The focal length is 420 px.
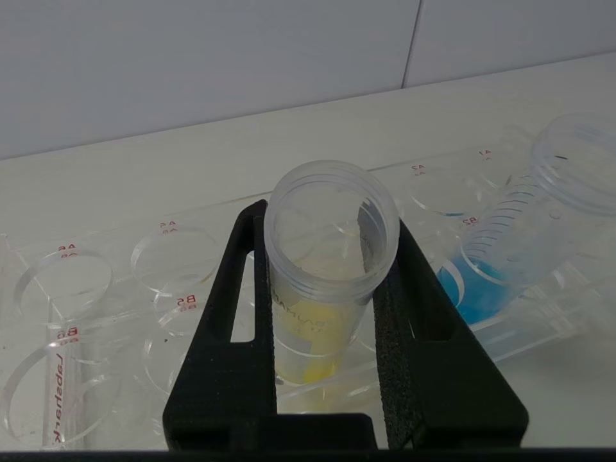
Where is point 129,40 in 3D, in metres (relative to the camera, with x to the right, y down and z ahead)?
(-0.123, -0.132, 0.277)

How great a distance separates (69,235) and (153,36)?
14.9 cm

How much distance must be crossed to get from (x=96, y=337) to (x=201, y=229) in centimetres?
8.7

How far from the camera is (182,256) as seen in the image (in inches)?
9.49

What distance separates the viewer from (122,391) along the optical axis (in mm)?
183

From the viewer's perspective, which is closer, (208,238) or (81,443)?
(81,443)

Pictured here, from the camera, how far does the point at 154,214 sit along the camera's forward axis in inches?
10.42

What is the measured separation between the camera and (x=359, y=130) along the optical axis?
34.1 cm

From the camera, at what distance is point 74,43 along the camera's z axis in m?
0.266

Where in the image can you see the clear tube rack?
(68, 307)

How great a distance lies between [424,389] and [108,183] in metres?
0.274

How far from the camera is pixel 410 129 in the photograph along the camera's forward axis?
34.3 centimetres

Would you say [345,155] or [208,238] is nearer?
[208,238]

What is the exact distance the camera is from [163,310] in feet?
0.701

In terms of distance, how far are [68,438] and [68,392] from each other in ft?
0.069

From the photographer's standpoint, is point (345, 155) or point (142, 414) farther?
point (345, 155)

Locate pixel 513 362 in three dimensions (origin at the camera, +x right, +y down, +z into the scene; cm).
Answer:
(9.8, 6.3, 20.3)

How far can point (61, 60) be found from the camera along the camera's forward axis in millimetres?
269
